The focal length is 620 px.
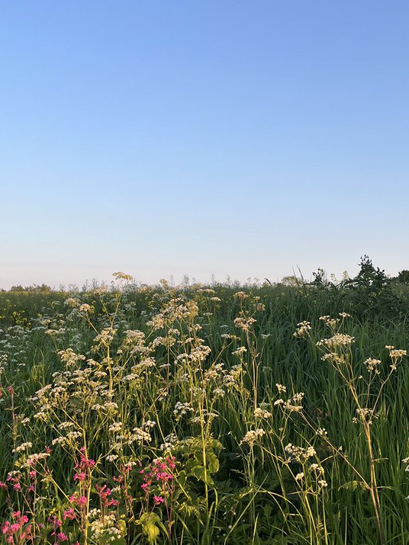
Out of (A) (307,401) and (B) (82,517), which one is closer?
(B) (82,517)

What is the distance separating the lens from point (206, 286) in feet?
43.5

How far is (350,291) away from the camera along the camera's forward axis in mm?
10256

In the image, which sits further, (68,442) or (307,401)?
(307,401)

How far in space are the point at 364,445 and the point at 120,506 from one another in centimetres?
205

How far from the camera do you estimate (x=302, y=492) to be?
419 cm

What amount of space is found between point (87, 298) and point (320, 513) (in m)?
8.31

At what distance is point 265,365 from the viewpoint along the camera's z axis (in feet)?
23.5

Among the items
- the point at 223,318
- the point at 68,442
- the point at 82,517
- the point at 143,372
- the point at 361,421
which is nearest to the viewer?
the point at 82,517

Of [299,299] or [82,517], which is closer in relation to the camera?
[82,517]

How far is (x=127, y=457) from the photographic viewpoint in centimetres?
488

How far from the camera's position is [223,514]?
456 centimetres

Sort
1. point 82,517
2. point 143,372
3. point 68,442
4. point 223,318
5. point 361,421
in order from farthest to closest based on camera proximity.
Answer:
1. point 223,318
2. point 143,372
3. point 361,421
4. point 68,442
5. point 82,517

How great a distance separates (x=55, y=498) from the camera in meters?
4.82

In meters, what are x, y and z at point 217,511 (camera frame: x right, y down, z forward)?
(0.09, 1.76, 4.63)

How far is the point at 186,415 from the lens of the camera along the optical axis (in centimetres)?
632

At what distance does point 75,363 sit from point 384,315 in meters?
5.21

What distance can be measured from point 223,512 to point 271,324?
432 cm

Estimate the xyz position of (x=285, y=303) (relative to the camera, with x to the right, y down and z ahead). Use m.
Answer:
(1.30, 0.51, 10.00)

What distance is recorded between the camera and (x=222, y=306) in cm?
1092

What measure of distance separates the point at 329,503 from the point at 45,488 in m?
2.31

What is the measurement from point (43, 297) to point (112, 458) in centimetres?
1707

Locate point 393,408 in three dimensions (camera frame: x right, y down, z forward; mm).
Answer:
(1725, 1251, 5771)
